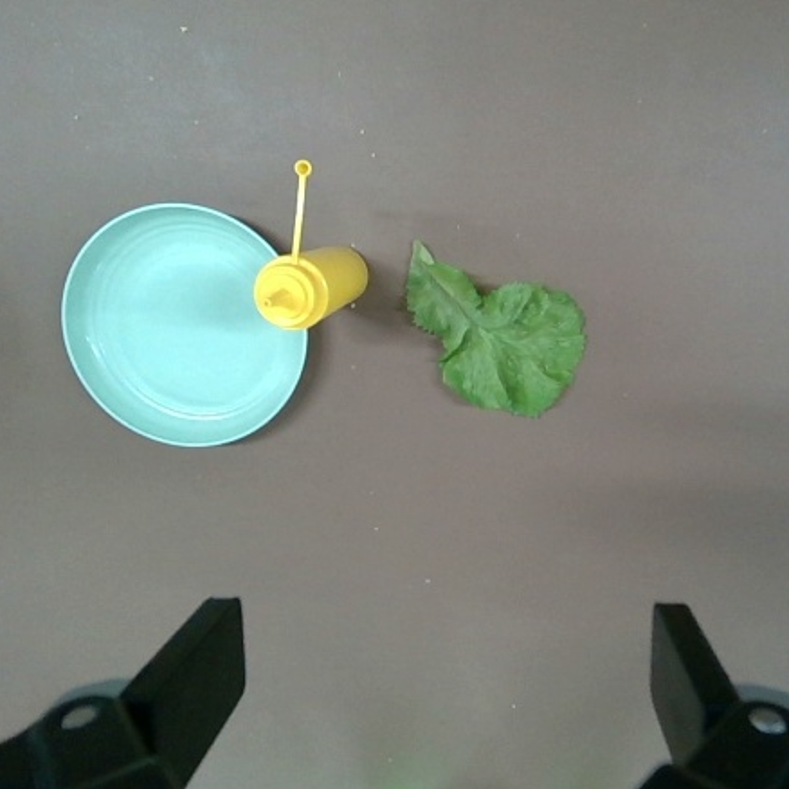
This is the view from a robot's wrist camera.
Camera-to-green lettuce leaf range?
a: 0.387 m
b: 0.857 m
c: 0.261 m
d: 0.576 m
d

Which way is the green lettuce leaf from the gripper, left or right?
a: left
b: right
b

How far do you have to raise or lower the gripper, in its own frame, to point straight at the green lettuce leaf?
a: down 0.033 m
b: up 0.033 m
b

